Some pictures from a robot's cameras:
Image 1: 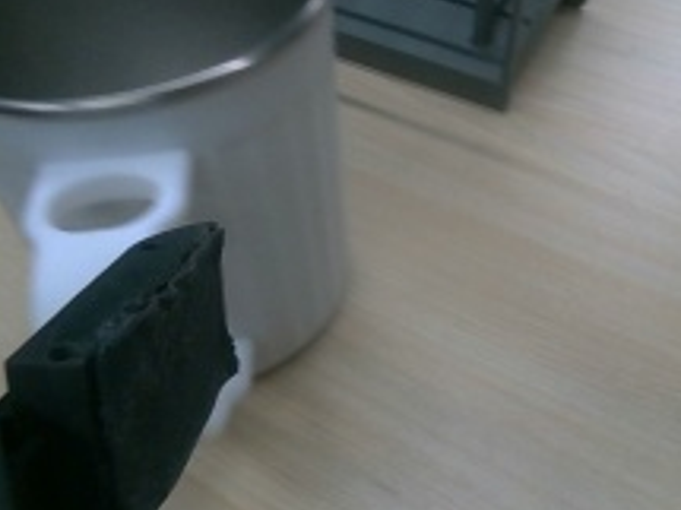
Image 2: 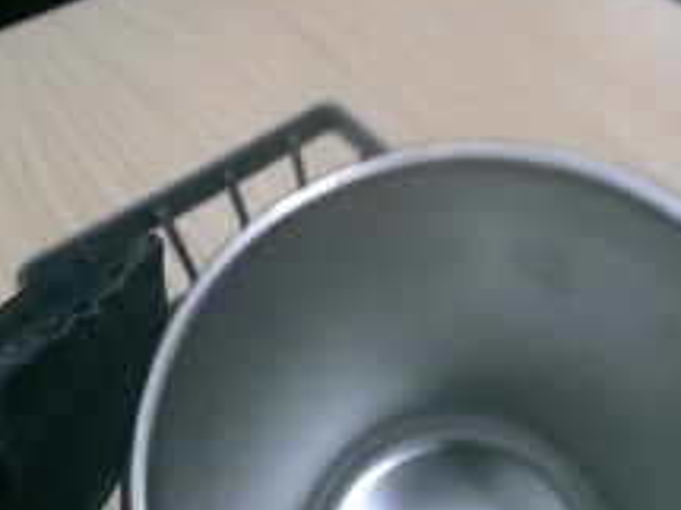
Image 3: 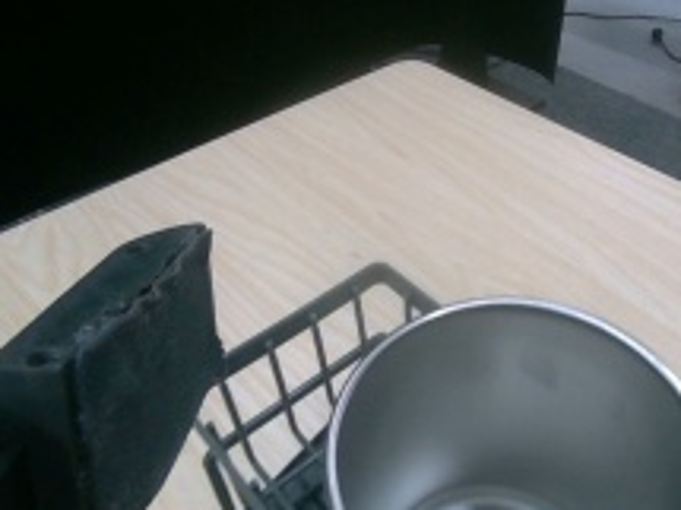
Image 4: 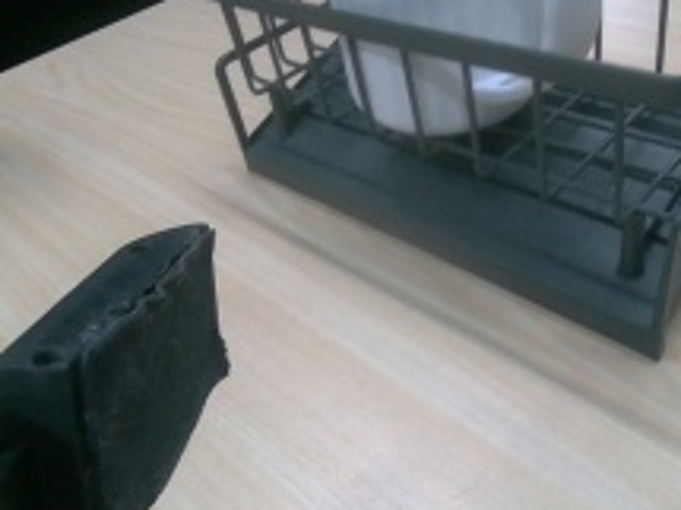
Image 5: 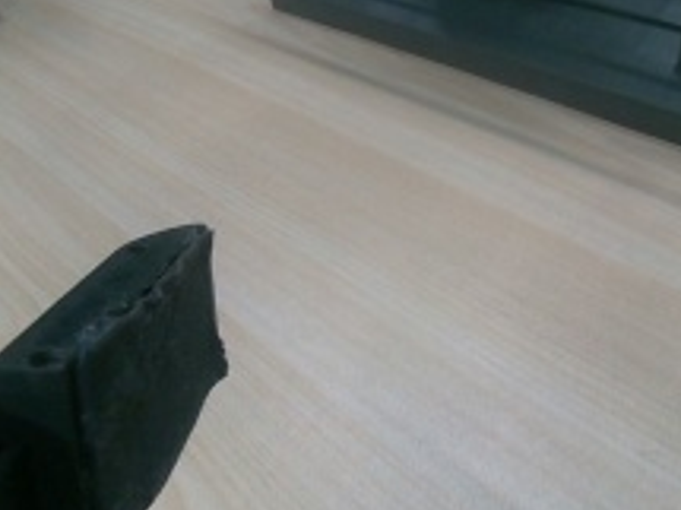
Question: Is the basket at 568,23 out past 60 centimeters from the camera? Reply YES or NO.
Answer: NO

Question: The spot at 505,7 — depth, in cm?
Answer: 26.3 centimeters

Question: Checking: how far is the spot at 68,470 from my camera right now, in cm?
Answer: 6.7 centimeters

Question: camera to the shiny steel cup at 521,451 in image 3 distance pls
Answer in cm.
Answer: 20.9 centimeters

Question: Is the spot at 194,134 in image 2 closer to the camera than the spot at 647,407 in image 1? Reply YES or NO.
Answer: NO

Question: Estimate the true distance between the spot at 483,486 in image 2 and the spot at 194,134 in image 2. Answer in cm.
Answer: 27.0 centimeters

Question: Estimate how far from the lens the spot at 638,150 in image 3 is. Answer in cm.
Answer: 153.8 centimeters

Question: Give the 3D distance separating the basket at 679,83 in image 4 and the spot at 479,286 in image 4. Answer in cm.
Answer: 12.4 centimeters

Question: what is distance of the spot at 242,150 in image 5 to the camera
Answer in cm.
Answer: 26.4 centimeters

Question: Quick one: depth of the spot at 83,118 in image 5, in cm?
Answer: 30.4 centimeters

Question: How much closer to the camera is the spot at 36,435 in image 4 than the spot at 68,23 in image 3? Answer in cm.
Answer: 65.7 centimeters

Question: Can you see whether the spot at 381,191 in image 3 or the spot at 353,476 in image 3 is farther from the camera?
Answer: the spot at 381,191 in image 3

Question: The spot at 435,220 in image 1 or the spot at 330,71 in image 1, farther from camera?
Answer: the spot at 435,220 in image 1

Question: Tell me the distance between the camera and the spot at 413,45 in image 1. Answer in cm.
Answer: 27.8 centimeters

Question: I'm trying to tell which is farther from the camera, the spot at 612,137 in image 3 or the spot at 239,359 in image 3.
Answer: the spot at 612,137 in image 3

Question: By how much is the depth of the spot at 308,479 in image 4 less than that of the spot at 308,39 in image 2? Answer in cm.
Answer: 16.2 centimeters

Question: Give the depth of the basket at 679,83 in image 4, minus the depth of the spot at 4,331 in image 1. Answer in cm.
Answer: -5.9 centimeters

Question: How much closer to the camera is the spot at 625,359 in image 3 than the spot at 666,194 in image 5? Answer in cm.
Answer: 3.3 centimeters

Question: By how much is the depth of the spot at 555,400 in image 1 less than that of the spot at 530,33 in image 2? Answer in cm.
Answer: 18.1 centimeters

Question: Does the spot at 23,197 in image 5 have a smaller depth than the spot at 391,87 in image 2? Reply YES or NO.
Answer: YES

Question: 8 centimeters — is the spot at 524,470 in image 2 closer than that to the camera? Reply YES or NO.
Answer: NO

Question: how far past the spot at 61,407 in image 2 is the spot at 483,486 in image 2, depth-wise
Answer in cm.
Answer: 4.3 centimeters

